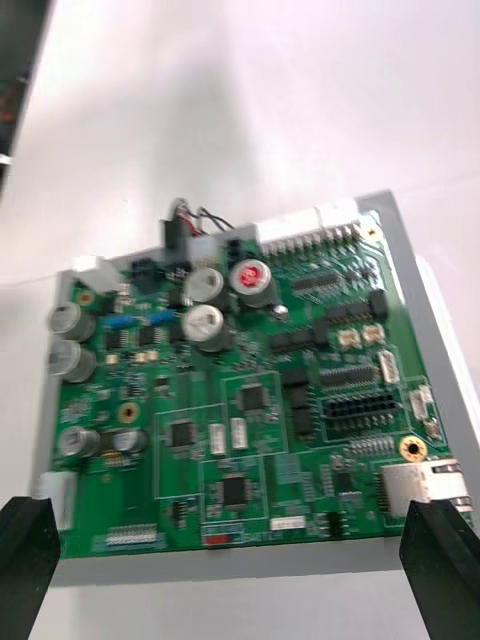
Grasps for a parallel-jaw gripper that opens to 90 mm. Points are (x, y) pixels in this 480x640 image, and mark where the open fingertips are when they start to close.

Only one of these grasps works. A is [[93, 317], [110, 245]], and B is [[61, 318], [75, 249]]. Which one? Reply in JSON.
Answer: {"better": "A", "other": "misses"}

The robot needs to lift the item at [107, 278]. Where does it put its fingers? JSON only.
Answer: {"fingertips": [[82, 313], [126, 247]]}

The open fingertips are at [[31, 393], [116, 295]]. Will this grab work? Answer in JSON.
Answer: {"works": false, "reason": "blocked"}

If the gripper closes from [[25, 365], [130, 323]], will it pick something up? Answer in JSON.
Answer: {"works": true}

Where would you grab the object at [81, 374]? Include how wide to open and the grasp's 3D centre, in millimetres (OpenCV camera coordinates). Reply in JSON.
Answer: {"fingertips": [[42, 355], [110, 334]], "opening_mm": 40, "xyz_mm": [-82, 13, 203]}

